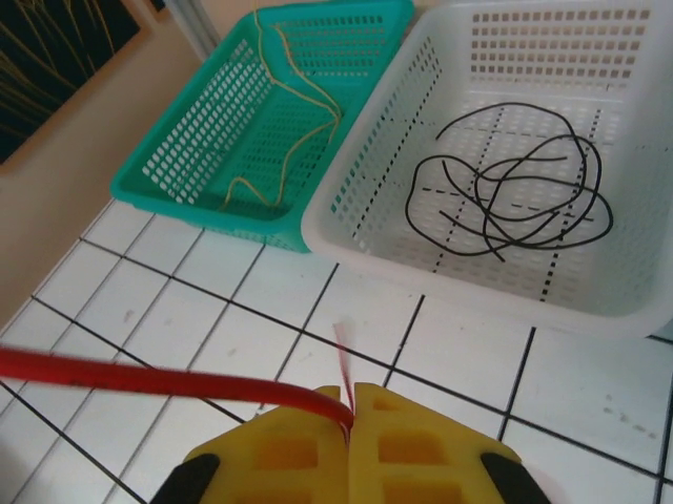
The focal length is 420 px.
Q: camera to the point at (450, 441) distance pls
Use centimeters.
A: 6.6 cm
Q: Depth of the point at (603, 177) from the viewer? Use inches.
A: 15.7 in
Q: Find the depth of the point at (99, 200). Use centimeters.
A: 67.6 cm
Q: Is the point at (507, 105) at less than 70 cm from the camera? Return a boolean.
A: True
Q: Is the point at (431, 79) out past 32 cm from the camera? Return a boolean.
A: True
